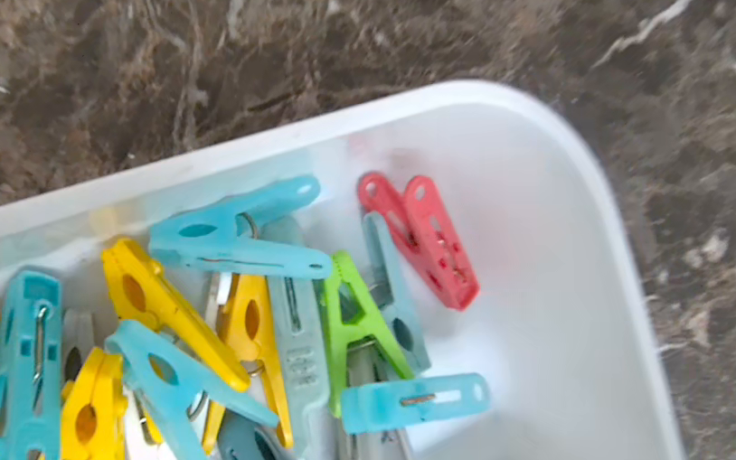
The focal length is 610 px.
- Is it the point at x=502, y=344 or the point at x=259, y=380 that's closer to the camera?
a) the point at x=502, y=344 b) the point at x=259, y=380
- b
- Estimate how far from the lens the point at x=605, y=74 is.
a) 277 millimetres b) 62 millimetres c) 131 millimetres
- a
- When you look at this picture and think about how far things are from the camera, which would you say is nearer, the point at x=431, y=256 or the point at x=718, y=298?
a) the point at x=431, y=256 b) the point at x=718, y=298
- a
- Looking at this photo, what's the depth of the point at x=621, y=267?
a) 106 millimetres b) 187 millimetres
- b
